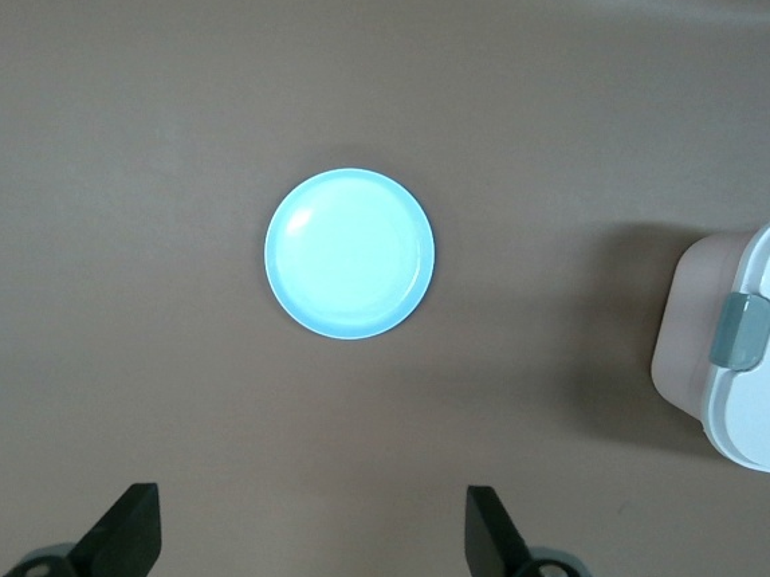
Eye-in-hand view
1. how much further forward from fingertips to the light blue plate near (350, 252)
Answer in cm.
43.0 cm.
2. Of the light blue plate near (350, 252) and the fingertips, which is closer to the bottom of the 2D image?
The fingertips.
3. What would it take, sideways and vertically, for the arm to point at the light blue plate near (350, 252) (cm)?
1.6 cm right, 9.8 cm up.
